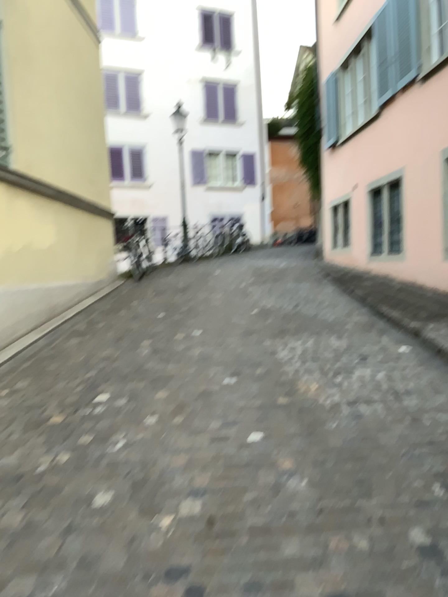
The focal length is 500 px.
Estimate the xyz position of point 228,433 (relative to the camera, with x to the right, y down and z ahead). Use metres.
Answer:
(0.03, 0.84, 2.95)

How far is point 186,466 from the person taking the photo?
258 centimetres

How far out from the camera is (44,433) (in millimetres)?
2994

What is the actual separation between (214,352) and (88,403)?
147 centimetres

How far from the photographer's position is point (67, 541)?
80.4 inches

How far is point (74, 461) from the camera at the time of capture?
267 centimetres

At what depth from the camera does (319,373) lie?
4008 millimetres

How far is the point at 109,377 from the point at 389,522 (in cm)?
240

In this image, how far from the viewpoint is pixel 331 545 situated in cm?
197

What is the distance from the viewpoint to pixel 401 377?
3777mm

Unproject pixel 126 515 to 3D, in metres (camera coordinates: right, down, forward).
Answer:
(-0.43, 0.98, 2.19)

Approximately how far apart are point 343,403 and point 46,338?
292 centimetres

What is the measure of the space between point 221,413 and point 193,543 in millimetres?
1283

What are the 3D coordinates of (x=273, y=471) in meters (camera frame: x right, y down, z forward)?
(0.25, 0.90, 2.52)

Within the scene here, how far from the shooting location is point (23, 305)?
475 cm

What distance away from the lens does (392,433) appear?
2889 mm

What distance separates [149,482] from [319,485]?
2.70 ft

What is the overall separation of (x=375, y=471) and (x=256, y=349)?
221 cm
